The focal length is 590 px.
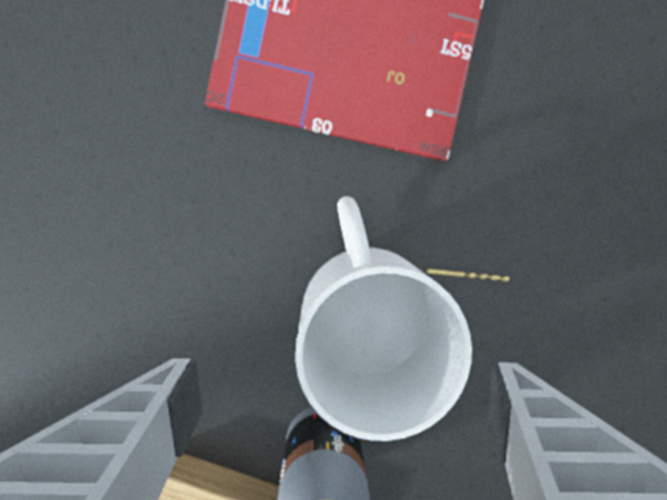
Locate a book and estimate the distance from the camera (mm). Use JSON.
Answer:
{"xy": [356, 11], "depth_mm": 374}

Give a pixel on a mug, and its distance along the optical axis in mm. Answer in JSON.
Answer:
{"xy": [380, 341], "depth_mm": 401}

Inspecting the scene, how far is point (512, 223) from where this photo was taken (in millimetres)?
399

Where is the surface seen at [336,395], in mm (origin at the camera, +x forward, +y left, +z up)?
(338, -2, -83)

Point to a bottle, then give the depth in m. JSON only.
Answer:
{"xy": [321, 472], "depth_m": 0.317}

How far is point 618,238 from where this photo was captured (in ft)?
1.319

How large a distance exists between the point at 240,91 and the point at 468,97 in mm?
151

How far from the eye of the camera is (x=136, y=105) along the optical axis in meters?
0.387

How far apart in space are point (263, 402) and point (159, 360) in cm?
7.4

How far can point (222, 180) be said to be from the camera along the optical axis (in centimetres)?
39.3

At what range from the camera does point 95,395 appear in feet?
1.325

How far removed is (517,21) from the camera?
0.387m

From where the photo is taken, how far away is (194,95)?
1.270 ft

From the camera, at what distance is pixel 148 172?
15.40 inches

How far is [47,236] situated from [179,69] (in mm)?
138

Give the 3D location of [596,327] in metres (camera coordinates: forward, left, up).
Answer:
(0.407, -0.187, -0.055)
